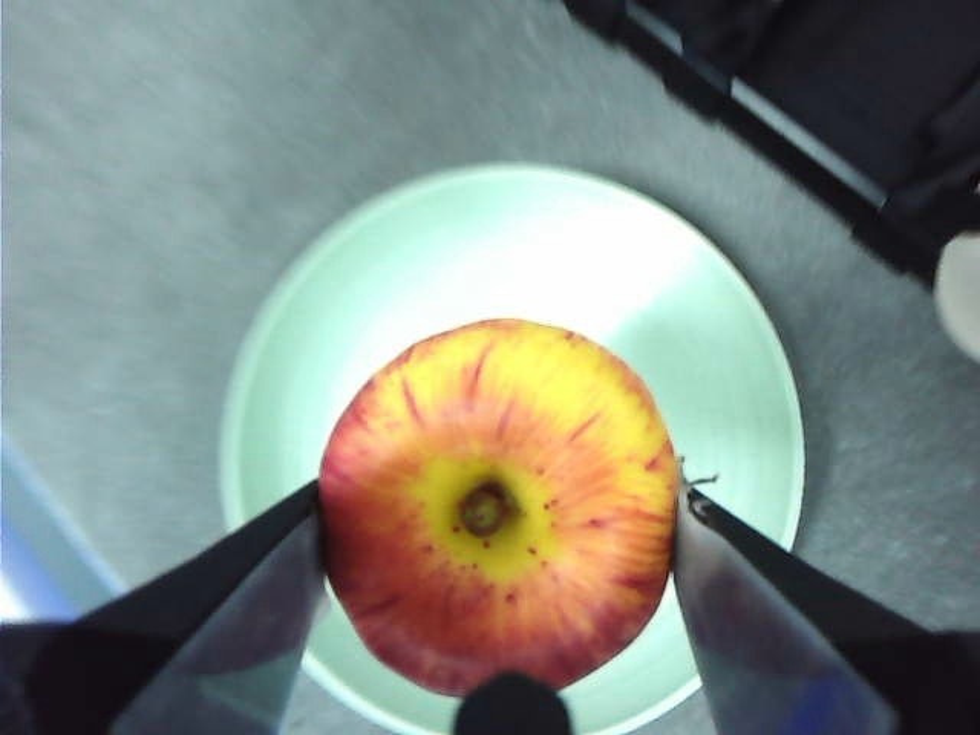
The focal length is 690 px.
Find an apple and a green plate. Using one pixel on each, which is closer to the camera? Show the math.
Apple: pixel (501, 473), depth ≈ 11.7 cm
Green plate: pixel (567, 248), depth ≈ 26.1 cm
Depths: 11.7 < 26.1
Closer: apple
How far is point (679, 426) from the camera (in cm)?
25.3
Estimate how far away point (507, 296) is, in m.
0.270
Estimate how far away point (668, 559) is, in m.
0.121
